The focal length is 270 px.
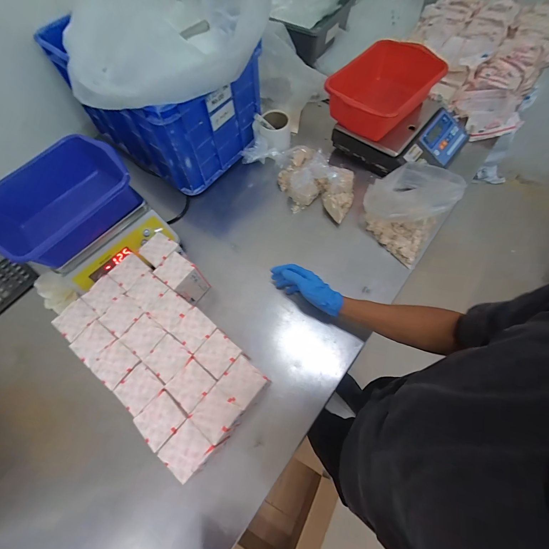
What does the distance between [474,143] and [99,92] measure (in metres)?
1.04

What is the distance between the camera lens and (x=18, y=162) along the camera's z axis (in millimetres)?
901

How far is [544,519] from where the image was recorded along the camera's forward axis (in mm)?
168

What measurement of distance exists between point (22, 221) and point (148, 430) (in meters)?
0.54

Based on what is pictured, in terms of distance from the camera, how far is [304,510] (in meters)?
1.16

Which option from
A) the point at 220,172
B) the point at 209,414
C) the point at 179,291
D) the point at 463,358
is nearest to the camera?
the point at 463,358

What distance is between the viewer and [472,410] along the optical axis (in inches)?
10.29

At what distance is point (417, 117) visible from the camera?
80.3cm

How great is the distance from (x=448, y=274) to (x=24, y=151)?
8.356 ft

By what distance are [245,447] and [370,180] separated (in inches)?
29.48

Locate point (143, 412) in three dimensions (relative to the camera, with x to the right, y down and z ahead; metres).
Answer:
(-0.221, 0.234, 0.453)

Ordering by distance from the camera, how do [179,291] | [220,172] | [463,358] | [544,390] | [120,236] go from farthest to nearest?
[220,172]
[120,236]
[179,291]
[463,358]
[544,390]

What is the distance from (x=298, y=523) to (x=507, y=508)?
1300 mm

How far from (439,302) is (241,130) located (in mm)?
2066

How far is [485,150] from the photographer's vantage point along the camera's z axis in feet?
2.87

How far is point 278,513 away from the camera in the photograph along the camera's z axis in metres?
1.14

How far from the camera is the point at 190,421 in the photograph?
446mm

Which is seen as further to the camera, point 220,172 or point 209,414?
point 220,172

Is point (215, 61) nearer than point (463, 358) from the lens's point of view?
No

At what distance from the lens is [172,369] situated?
0.48m

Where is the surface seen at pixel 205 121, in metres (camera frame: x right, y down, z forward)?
(-0.168, -0.374, 0.655)

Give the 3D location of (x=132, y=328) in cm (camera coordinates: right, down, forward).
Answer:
(-27.5, 10.4, 51.8)

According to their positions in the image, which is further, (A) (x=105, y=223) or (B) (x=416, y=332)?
(A) (x=105, y=223)
